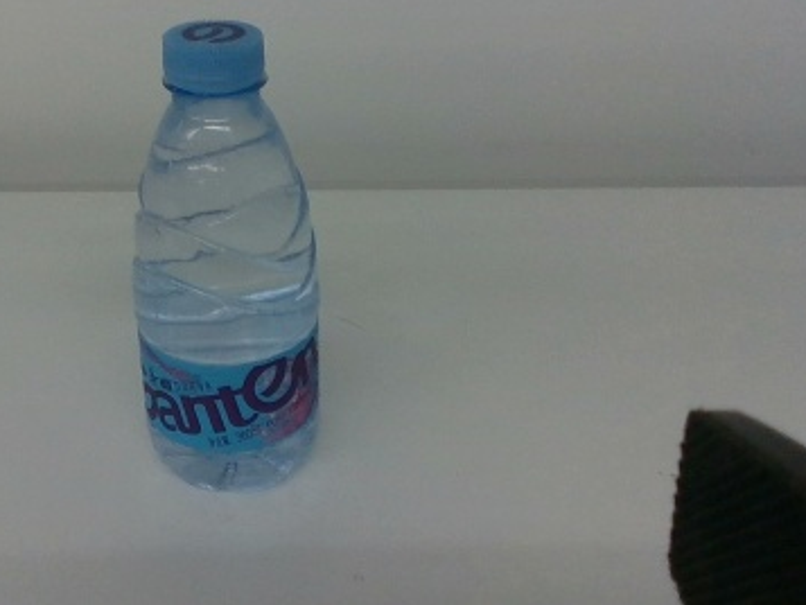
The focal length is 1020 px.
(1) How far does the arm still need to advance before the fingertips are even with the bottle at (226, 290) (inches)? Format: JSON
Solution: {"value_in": 7.6}
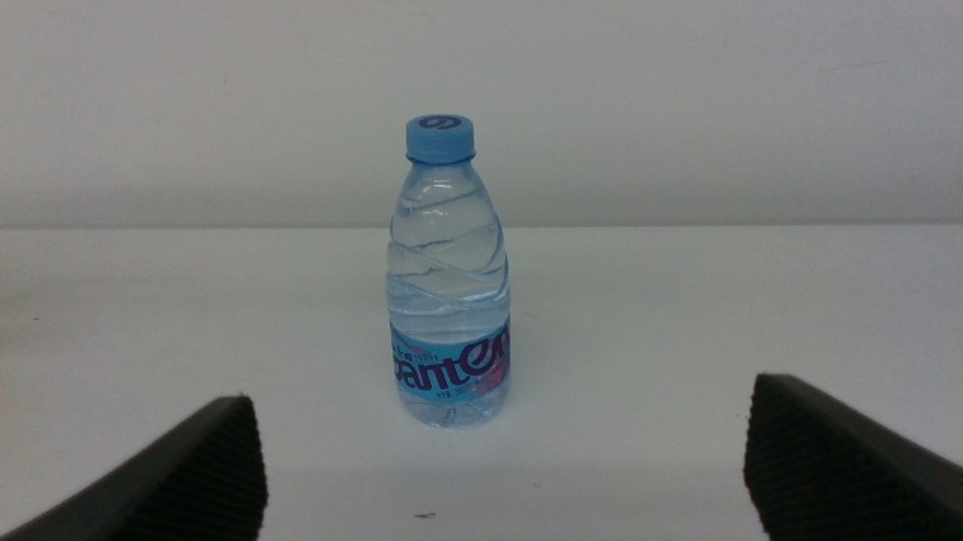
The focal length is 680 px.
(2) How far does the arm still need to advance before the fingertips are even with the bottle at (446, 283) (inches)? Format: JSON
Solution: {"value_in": 7.6}
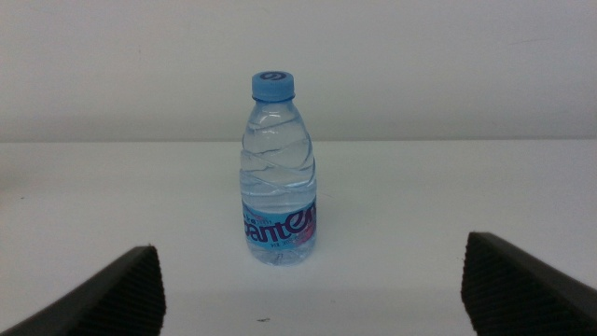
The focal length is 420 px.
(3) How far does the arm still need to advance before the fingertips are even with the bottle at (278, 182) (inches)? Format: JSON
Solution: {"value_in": 7.6}
